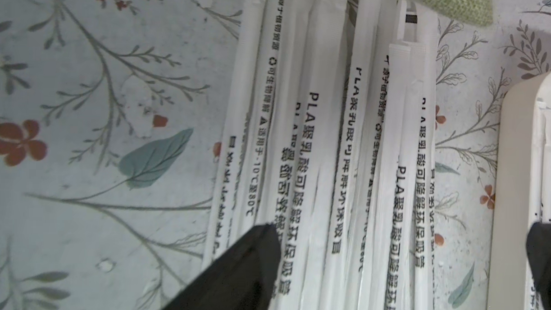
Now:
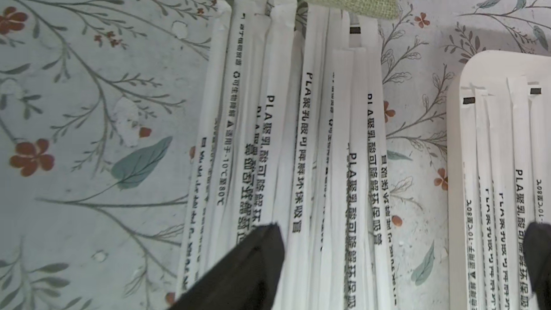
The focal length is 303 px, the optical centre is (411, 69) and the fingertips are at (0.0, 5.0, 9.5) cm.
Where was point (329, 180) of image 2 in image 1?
[373, 194]
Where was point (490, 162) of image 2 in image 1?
[545, 184]
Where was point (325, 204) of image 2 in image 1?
[367, 221]
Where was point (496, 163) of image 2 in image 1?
[549, 185]
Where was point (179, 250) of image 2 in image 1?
[200, 262]
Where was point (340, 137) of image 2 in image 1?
[389, 147]
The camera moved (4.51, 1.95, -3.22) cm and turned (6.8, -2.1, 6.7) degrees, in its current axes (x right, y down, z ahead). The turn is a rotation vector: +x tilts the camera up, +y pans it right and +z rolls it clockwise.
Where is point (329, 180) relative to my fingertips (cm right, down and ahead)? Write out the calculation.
Same point in image 1: (373, 194)
Lens distortion: small
Without the rotation = (373, 194) rotated by (-6.8, 2.1, -6.7) degrees = (400, 241)
Shift in x = 400 − 329 = 71 px
Pixels from centre = 400 − 411 = -11 px
Depth = (focal length × move right − pixels from centre × move ahead) ÷ shift = (303 × 4.51 − (-11) × (-3.22)) ÷ 71 = (1366.53 − 35.42) ÷ 71 = 1331.11 ÷ 71 = 18.7 cm
Right of the camera ≈ -5.1 cm
Down from the camera ≈ 6.4 cm
From the fingertips = (right, down, depth) − fingertips = (-5.1, 6.4, 18.7) − (0.0, 5.0, 9.5) = (-5.1, 1.4, 9.2) cm
If I closed now, would that point be between the fingertips? no
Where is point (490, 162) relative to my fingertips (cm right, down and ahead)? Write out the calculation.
Same point in image 1: (545, 184)
Lens distortion: small
Without the rotation = (545, 184) rotated by (-6.8, 2.1, -6.7) degrees = (582, 211)
Shift in x = 582 − 490 = 92 px
Pixels from centre = 582 − 411 = 171 px
Depth = (focal length × move right − pixels from centre × move ahead) ÷ shift = (303 × 4.51 − 171 × (-3.22)) ÷ 92 = (1366.53 − (-550.62)) ÷ 92 = 1917.15 ÷ 92 = 20.8 cm
Right of the camera ≈ 5.5 cm
Down from the camera ≈ 6.0 cm
From the fingertips = (right, down, depth) − fingertips = (5.5, 6.0, 20.8) − (0.0, 5.0, 9.5) = (5.5, 1.0, 11.3) cm
If I closed now, would that point be between the fingertips? no
